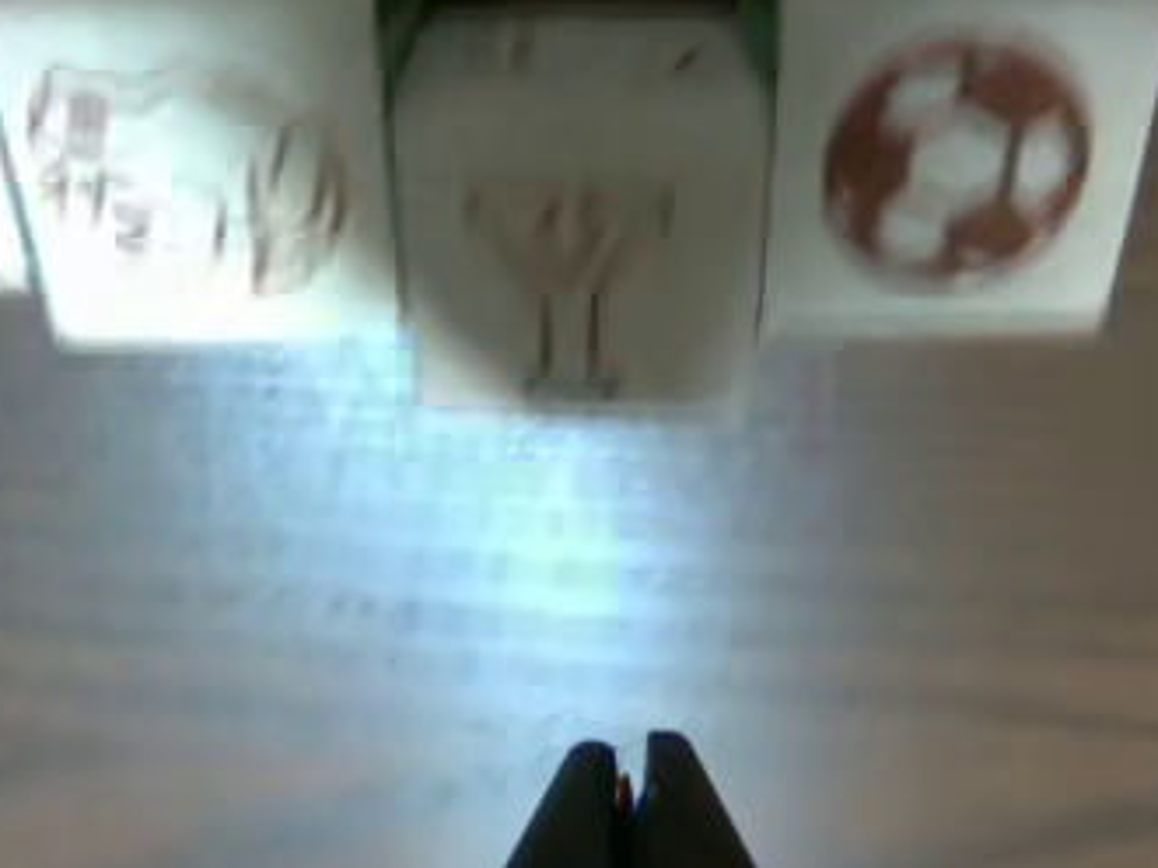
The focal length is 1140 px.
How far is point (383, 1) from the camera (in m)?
0.09
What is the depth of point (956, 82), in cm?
8.7
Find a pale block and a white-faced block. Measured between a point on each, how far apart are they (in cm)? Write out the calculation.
Pale block: at (974, 54), depth ~ 8.6 cm
White-faced block: at (187, 36), depth ~ 8.4 cm
Gap in the image plane ~ 5.9 cm
Depth gap = 8.6 - 8.4 = 0.2 cm
Total distance = sqrt(gap in the image plane**2 + depth gap**2) = sqrt(5.9**2 + 0.2**2) = 5.9 cm
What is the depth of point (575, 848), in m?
0.07
